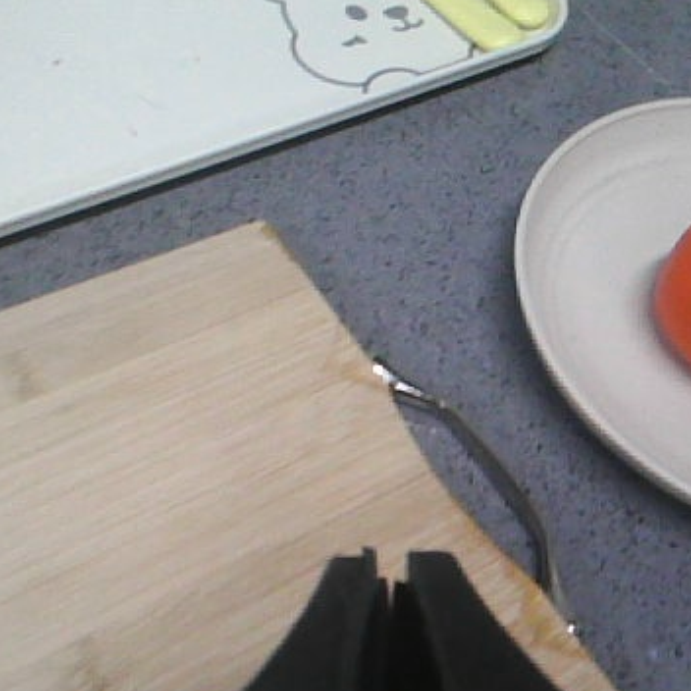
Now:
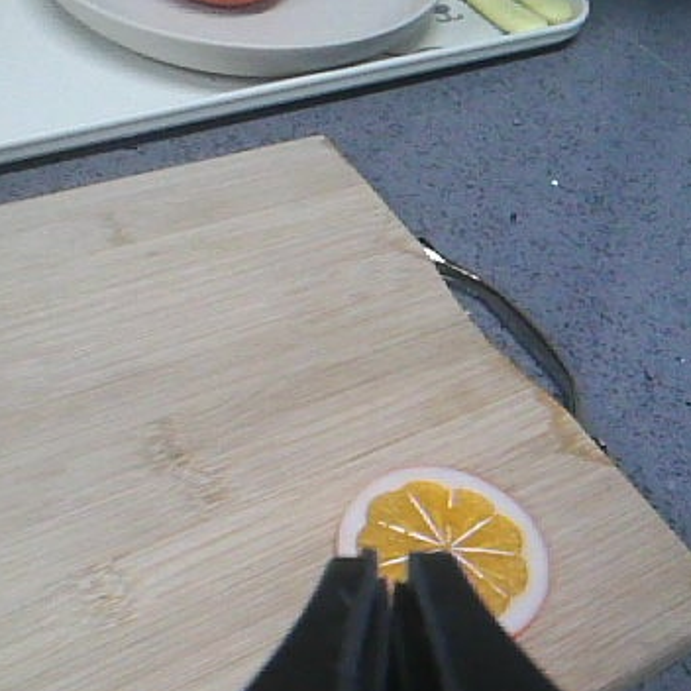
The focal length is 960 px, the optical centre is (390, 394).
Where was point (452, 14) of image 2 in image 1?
[411, 19]
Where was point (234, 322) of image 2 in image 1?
[164, 496]
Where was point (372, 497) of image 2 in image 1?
out of view
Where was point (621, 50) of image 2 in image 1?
[602, 56]
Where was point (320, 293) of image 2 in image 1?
[262, 446]
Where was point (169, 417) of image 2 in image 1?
[91, 635]
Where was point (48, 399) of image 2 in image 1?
out of view
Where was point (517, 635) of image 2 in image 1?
out of view
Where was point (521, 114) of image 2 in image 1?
[489, 156]
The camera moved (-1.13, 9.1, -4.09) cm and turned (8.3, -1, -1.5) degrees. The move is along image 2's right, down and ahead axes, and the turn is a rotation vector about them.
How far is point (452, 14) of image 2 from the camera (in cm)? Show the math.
Same point in image 1: (411, 19)
Lens distortion: small
With the camera's turn undone = (411, 19) rotated by (-8.3, 1, 1.5) degrees = (434, 172)
Parallax in y = 172 - 14 = 158 px
Pixels from centre = 172 - 394 = -222 px
Depth = (focal length * move down - pixels from centre * move ahead) / parallax = (960 * 9.1 - (-222) * (-4.09)) / 158 = (8736 - 907.98) / 158 = 7828.02 / 158 = 49.5 cm
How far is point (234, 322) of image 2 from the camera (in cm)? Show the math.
Same point in image 1: (164, 496)
Lens distortion: small
With the camera's turn undone = (164, 496) rotated by (-8.3, 1, 1.5) degrees = (172, 633)
Parallax in y = 633 - 322 = 311 px
Pixels from centre = 633 - 394 = 239 px
Depth = (focal length * move down - pixels from centre * move ahead) / parallax = (960 * 9.1 - 239 * (-4.09)) / 311 = (8736 - (-977.51)) / 311 = 9713.51 / 311 = 31.2 cm
